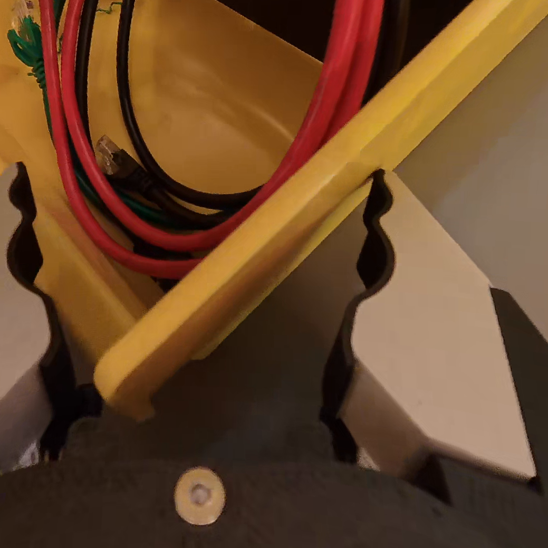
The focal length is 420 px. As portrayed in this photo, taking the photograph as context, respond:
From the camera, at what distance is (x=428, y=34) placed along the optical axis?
15.3 cm

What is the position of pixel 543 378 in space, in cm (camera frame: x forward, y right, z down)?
(8.0, 4.1, 1.5)

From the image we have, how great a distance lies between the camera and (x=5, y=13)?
0.173m

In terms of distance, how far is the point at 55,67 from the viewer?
142 millimetres

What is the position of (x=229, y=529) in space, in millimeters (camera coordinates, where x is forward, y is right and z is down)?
(52, -6, 27)

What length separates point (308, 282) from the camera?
0.169 metres

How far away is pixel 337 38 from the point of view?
0.322ft

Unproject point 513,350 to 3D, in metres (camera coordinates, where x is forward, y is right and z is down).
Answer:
(0.084, 0.039, 0.011)

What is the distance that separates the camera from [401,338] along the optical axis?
8.2 cm

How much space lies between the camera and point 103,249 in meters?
0.144

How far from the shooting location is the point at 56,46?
14.1cm

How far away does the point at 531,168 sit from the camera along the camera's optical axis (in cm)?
17.8
